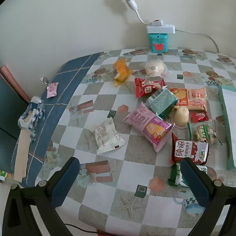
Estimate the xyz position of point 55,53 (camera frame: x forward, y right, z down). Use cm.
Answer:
(64.4, -43.6, -44.2)

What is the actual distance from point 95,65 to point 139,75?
0.247 metres

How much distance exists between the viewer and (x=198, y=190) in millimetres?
59

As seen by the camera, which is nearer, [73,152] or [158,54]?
[73,152]

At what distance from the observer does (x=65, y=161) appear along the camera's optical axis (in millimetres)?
279

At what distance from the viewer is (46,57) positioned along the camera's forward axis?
681 mm

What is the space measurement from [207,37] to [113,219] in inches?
28.87

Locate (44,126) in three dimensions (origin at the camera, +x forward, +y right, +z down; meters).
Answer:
(0.384, -0.279, 0.028)

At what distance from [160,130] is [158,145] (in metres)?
0.030

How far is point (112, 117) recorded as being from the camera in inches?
12.29

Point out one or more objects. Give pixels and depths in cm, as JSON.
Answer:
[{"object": "white power strip", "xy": [161, 28], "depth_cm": 34.9}]

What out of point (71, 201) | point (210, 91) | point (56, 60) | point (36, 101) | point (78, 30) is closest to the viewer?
point (71, 201)

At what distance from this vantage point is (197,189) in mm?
60

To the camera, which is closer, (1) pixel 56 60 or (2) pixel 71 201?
(2) pixel 71 201

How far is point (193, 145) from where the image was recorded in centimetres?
17.7

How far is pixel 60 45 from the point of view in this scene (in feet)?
1.927

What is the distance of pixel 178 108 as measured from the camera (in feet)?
0.762

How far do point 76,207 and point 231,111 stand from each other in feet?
1.518
